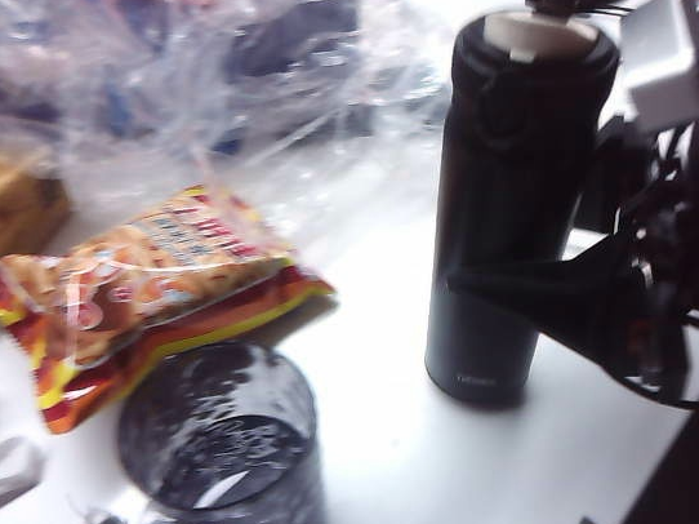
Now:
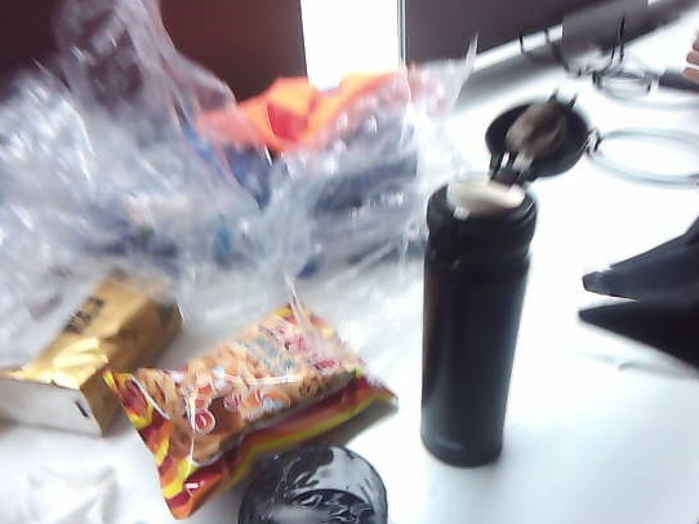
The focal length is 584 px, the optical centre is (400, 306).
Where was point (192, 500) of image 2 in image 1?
[75, 411]
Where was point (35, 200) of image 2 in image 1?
out of view
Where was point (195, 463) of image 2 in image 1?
[76, 367]
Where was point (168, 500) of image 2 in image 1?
[45, 410]
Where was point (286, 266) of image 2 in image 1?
[196, 135]
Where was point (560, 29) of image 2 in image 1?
out of view
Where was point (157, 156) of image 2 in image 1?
out of view
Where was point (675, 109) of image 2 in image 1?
out of view
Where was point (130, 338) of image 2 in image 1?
[0, 219]
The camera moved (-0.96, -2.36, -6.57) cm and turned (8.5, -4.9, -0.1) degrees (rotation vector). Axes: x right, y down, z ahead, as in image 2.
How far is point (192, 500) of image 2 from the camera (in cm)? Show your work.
Same point in image 1: (75, 411)
Lens distortion: small
Without the rotation = (75, 411) rotated by (-8.5, 4.9, 0.1) degrees = (127, 496)
Disparity in x = 127 − 192 = -65 px
Pixels from centre = 127 − 400 = -273 px
Depth = (focal length × move right − pixels from centre × move ahead) / disparity = (584 × (-0.96) − (-273) × (-6.57)) / (-65) = (-560.64 − 1793.61) / (-65) = -2354.25 / (-65) = 36.2 cm
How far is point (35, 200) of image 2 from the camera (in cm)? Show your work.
Same point in image 1: out of view, so can't triangulate
Estimated depth ≈ 44.3 cm
